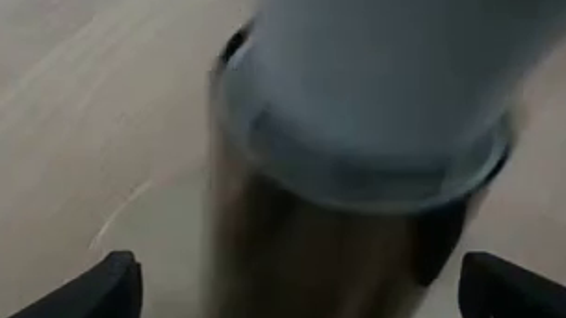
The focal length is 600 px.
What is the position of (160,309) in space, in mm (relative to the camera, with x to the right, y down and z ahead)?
(-28, 34, 135)

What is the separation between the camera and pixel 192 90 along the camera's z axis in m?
0.19

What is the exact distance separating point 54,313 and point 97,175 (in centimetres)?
8.7

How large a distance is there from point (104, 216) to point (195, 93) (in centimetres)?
5.2

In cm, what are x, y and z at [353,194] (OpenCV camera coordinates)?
(0.9, 0.5, 7.8)

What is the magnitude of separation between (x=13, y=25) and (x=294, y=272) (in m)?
0.15

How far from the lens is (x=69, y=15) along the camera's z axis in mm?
203

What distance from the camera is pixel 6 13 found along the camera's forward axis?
20.0 centimetres

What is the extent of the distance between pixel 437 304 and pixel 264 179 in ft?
0.28

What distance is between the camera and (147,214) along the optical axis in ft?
0.50

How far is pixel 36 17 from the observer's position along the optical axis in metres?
0.20

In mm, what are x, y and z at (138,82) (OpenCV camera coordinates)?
(-45, -24, 185)

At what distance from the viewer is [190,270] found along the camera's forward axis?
14.2 centimetres

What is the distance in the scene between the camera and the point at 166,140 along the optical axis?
0.561 ft

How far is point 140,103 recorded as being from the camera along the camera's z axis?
179mm

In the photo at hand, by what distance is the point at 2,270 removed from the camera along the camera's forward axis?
138 millimetres

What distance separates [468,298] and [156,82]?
11.8cm

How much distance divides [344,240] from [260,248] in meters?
0.01
